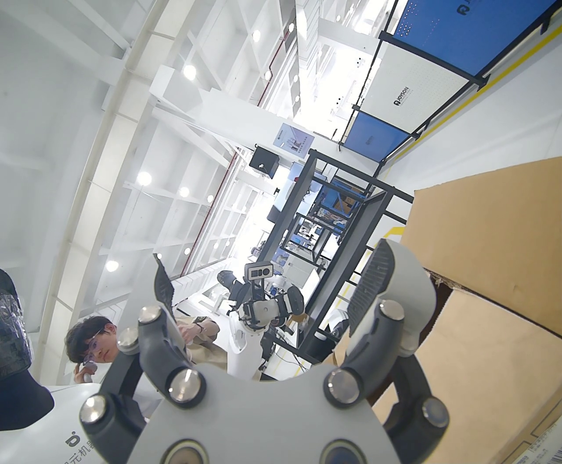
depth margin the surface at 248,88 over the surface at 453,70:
255.4 cm
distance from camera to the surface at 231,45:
372.7 cm
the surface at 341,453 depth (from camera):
4.6 cm
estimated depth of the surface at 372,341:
6.6 cm
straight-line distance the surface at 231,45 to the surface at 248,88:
82.7 cm
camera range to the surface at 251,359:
54.0 cm
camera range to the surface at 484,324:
15.9 cm
